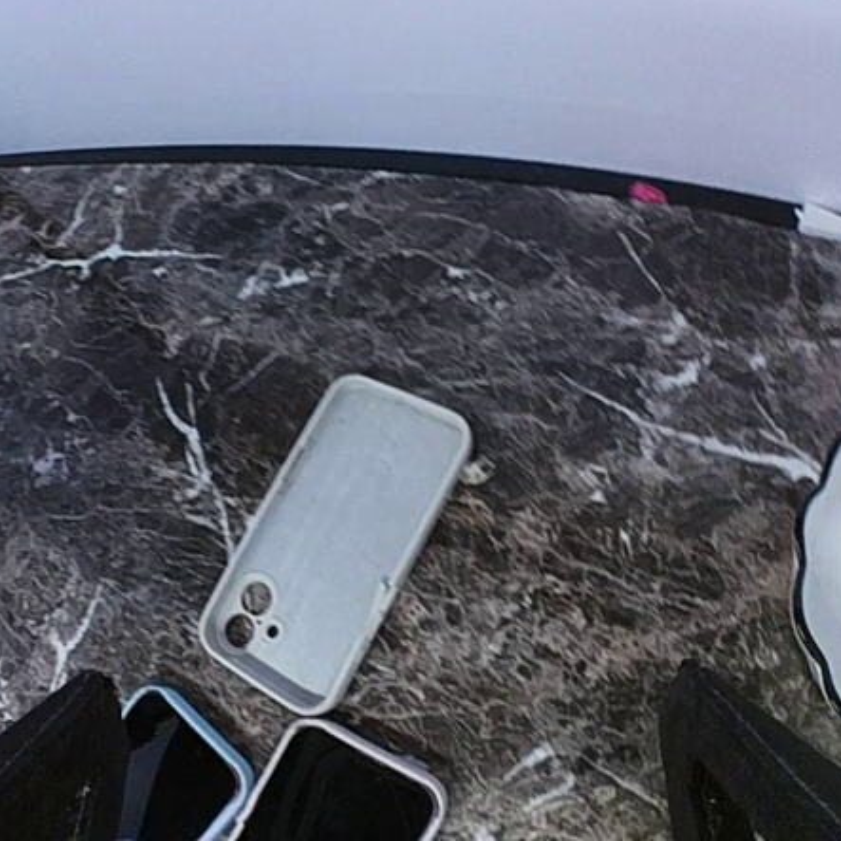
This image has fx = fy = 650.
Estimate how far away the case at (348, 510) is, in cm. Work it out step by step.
True size ≈ 15.2 cm
Endpoints: (256, 683), (412, 394)
Size in the image = √((412 − 256)² + (683 − 394)²) = 328 px
Distance = focal length × true size / size in the image = 650 × 15.2 / 328 = 30.1 cm
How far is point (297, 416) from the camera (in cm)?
32.8
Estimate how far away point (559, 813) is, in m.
0.214
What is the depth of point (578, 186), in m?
0.360
